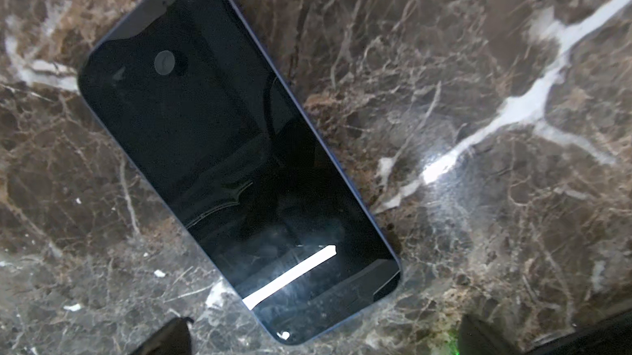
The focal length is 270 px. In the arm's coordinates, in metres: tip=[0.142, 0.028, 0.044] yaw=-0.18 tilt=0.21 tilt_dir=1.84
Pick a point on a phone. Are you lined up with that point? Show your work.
Phone: at (185, 89)
Where the gripper would land: (327, 275)
Error right in the picture: about -0.056 m
Error up in the picture: about 0.075 m
Picture right, in the arm's axes = (cos(yaw), sin(yaw)) = (cos(-0.18), sin(-0.18)) = (0.984, -0.179)
Picture up, in the arm's axes = (-sin(yaw), cos(yaw)) = (0.179, 0.984)
Move = error right * picture right + error up * picture up = -0.056 * (0.984, -0.179) + 0.075 * (0.179, 0.984) = (-0.042, 0.084) m
New position = tip + move = (0.142, 0.028) + (-0.042, 0.084) = (0.100, 0.112) m
Distance to move = sqrt((-0.042)^2 + 0.084^2) = 0.094 m
Lined up (within 0.02 m)? 0.094 >= 0.02, so no
